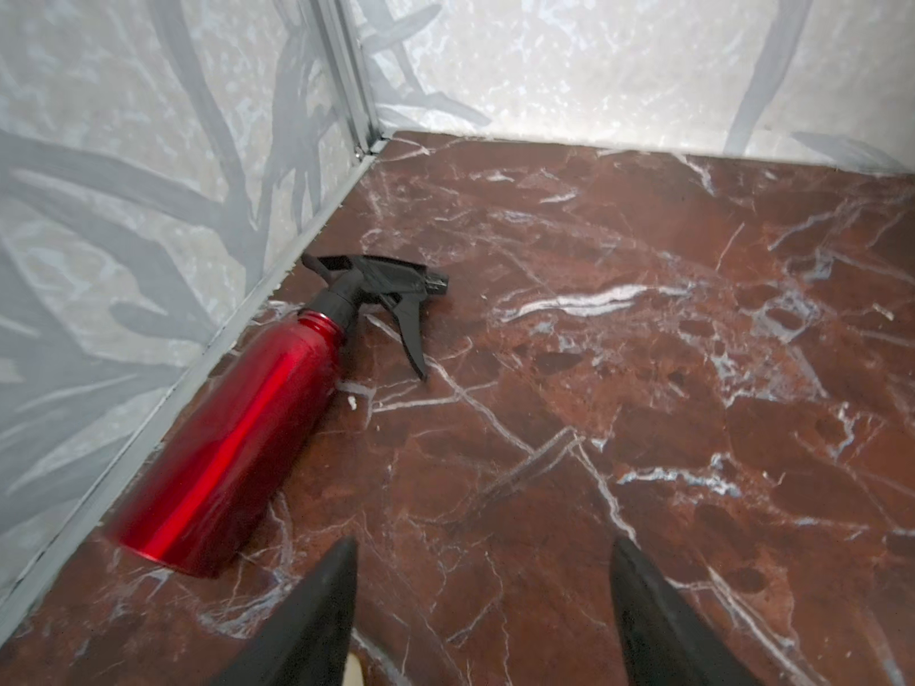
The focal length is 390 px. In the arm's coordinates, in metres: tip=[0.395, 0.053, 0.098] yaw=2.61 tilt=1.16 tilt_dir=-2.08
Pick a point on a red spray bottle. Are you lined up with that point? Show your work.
Red spray bottle: at (189, 515)
Spot straight below the gripper: (491, 615)
Gap right in the picture: about -0.119 m
Gap up in the picture: about 0.030 m
Picture right, in the arm's axes = (cos(yaw), sin(yaw)) = (cos(2.61), sin(2.61)) = (-0.862, 0.507)
Picture up, in the arm's axes = (-sin(yaw), cos(yaw)) = (-0.507, -0.862)
Move = gap right * picture right + gap up * picture up = -0.119 * (-0.862, 0.507) + 0.030 * (-0.507, -0.862) = (0.087, -0.086) m
New position = tip + move = (0.395, 0.053) + (0.087, -0.086) = (0.482, -0.033) m
Length of the move = sqrt(0.087^2 + (-0.086)^2) = 0.122 m
Lined up (within 0.02 m)? 0.122 >= 0.02, so no
